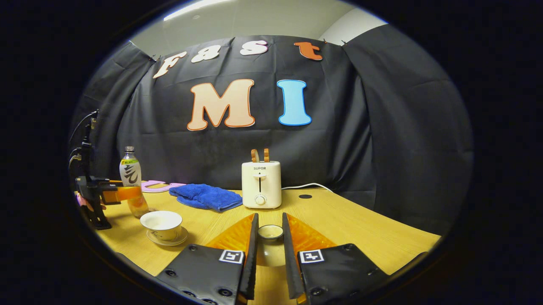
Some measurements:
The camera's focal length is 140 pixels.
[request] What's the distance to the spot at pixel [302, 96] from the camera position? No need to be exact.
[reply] 66 centimeters.
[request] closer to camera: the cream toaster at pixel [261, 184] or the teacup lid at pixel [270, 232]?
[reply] The teacup lid.
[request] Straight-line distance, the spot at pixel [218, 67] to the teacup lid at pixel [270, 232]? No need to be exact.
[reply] 98 centimeters.
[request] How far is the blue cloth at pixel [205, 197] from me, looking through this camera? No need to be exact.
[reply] 44 centimeters.
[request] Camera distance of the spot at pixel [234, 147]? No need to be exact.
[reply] 70 centimeters.
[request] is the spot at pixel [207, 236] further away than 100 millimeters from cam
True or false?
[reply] True.
